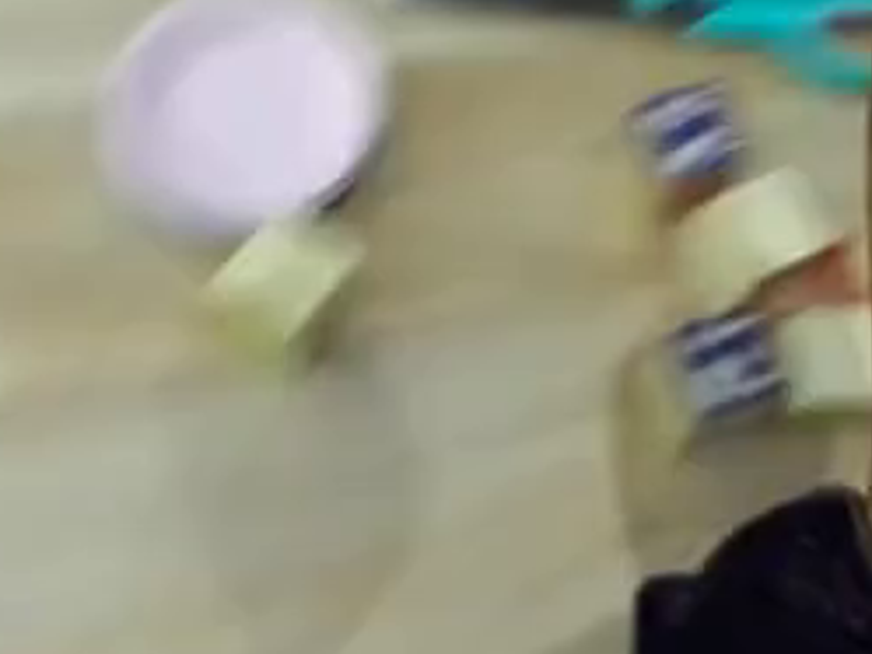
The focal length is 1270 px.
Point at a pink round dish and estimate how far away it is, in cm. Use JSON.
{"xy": [243, 117], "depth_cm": 40.4}
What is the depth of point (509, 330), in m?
0.40
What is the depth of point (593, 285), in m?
0.41
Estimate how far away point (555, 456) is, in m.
0.39
